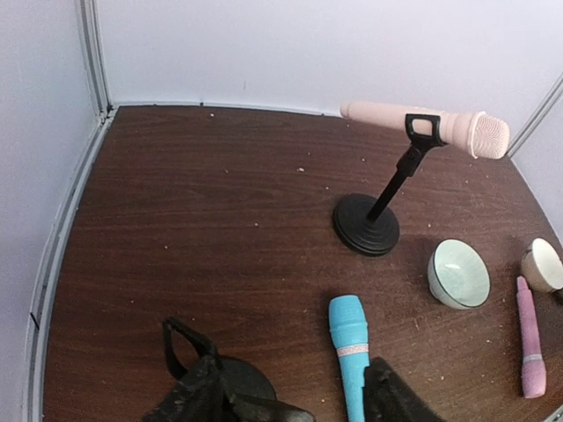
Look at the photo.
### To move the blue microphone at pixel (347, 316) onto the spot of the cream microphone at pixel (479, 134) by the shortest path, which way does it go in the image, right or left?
right

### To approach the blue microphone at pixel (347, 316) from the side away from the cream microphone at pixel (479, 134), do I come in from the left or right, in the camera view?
left

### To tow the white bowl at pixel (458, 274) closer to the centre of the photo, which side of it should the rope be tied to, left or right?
left

